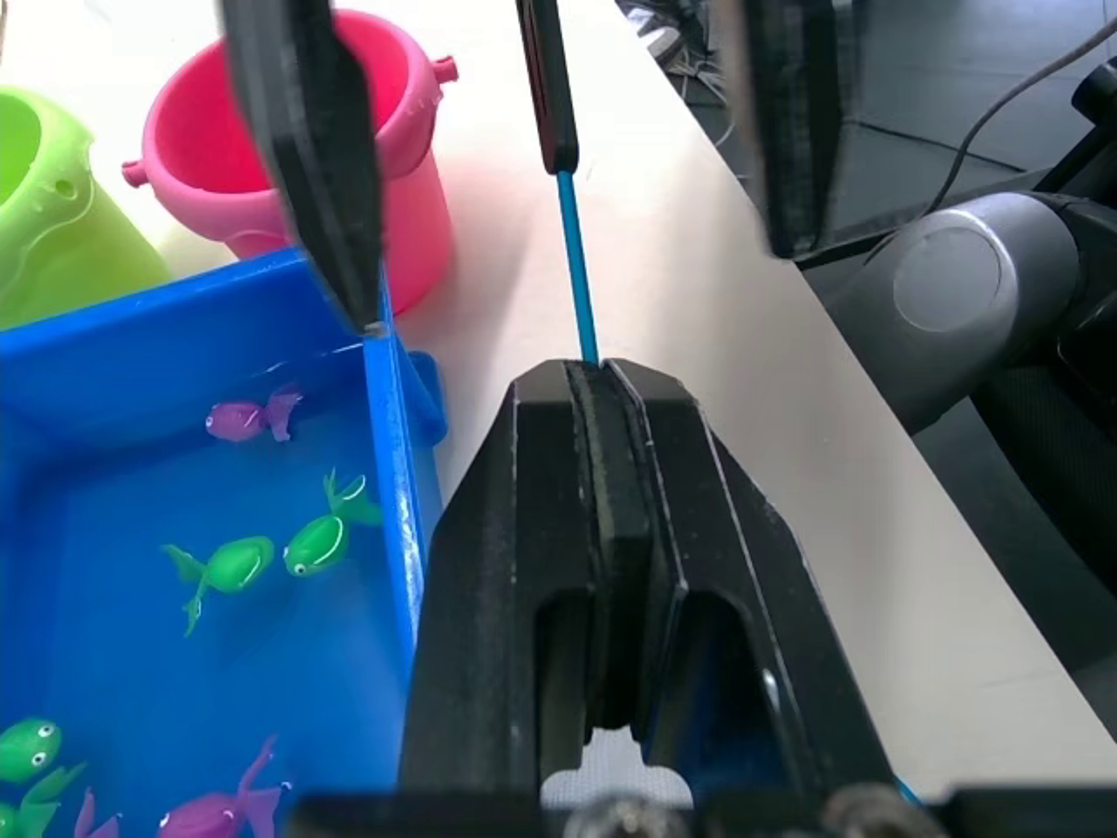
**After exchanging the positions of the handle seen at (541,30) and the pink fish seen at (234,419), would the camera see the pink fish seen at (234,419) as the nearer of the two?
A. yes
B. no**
A

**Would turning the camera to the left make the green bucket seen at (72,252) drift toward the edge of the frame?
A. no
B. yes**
A

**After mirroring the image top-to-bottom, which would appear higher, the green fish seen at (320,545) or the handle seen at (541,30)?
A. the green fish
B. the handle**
A

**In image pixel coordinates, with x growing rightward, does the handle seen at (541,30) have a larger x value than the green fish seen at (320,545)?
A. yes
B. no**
A

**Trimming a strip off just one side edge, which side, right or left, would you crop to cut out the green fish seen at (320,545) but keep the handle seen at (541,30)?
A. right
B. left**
B

